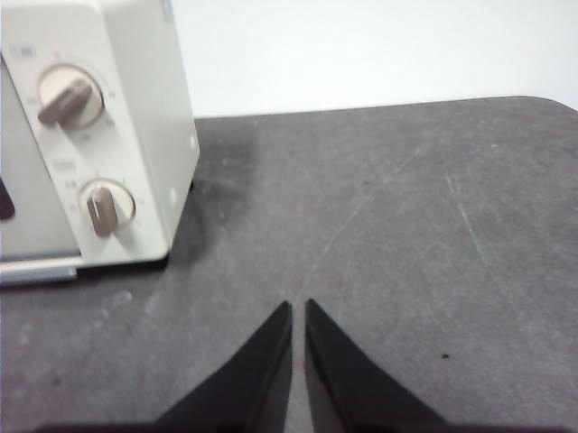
A string stretched from the spot at (x=240, y=413) to the spot at (x=396, y=61) would measure 28 inches.
Of the two, the spot at (x=59, y=141) and the spot at (x=240, y=413), the farther is the spot at (x=59, y=141).
Going straight from the spot at (x=210, y=278) to the spot at (x=59, y=141) covers 6 inches.
Comparing how far the spot at (x=422, y=184) and the spot at (x=2, y=144) are from the camera, the nearer is the spot at (x=2, y=144).
The picture puts the spot at (x=210, y=278) at a depth of 13 inches.
The vector from the spot at (x=422, y=184) to the spot at (x=328, y=71) has a length of 12 inches.
